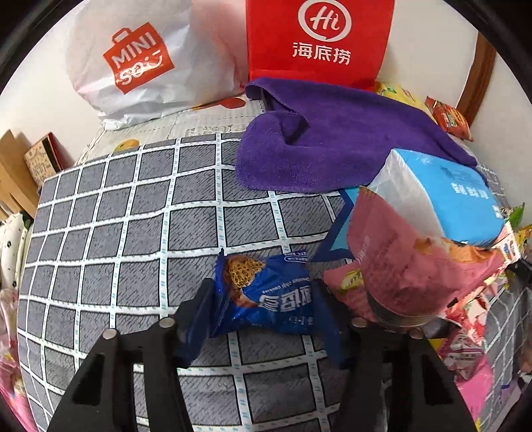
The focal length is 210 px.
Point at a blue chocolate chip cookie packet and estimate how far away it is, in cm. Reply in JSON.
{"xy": [266, 293], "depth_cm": 10.2}
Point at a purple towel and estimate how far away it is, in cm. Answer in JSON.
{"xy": [324, 137], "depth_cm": 20.9}
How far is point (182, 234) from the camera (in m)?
0.139
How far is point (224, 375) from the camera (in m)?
0.092
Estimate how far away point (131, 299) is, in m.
0.112
